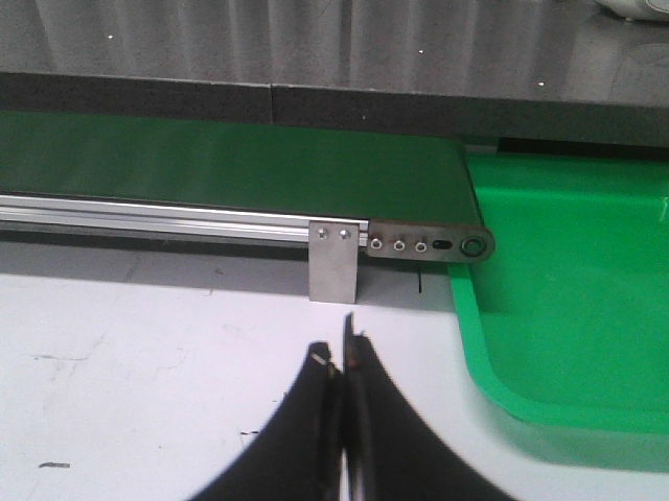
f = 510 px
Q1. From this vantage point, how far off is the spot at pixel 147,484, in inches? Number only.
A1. 10.0

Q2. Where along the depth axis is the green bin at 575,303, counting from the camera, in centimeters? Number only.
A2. 37.5

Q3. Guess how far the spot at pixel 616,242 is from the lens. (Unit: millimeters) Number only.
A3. 445

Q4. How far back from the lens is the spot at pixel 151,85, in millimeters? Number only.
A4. 498

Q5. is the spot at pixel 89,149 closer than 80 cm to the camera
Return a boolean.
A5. true

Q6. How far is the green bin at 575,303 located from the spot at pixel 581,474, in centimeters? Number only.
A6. 14.1

